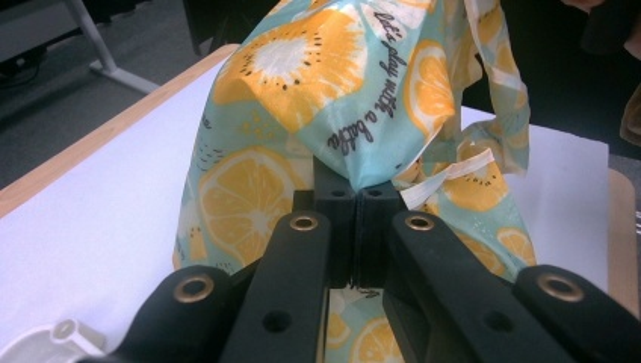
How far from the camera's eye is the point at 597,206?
1.057 ft

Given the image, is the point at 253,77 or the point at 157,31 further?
the point at 157,31

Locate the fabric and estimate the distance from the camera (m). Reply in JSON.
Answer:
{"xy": [356, 114], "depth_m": 0.102}

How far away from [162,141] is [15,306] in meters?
0.199

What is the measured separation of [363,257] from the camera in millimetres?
94

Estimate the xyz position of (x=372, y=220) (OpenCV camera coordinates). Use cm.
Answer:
(1.4, 1.1, 9.1)

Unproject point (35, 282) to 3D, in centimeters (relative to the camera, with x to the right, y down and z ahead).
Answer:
(-23.8, 8.4, 27.2)

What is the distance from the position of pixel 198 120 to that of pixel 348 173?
1.156 feet

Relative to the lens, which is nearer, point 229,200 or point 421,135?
point 421,135

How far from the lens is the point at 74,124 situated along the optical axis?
139.9 cm

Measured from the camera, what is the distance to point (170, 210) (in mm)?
319

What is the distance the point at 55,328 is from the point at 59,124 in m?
1.556

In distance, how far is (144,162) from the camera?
0.360 m

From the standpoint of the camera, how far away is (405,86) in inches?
4.43

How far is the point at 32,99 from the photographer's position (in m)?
1.506

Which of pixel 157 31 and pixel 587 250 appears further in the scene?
pixel 157 31

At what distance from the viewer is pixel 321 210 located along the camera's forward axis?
3.49 inches

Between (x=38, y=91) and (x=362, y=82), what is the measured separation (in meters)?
2.016
